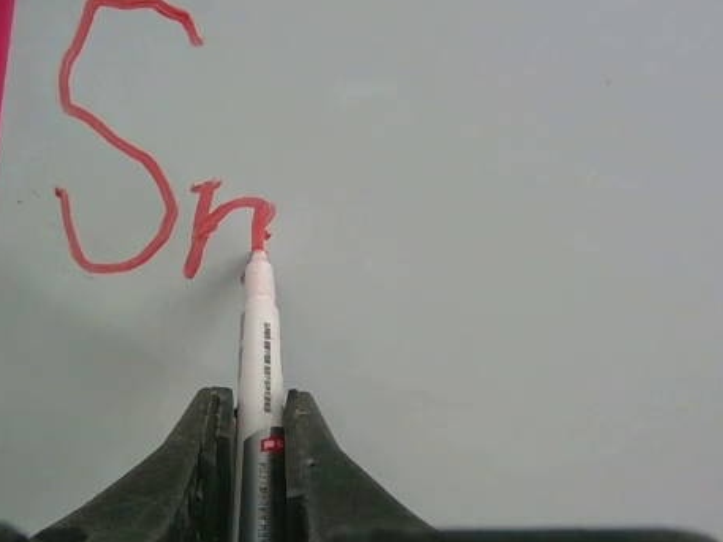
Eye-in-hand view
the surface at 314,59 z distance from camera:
18.0 cm
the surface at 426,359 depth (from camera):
22.9 cm
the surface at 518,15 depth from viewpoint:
18.7 cm
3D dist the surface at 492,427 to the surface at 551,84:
11.8 cm
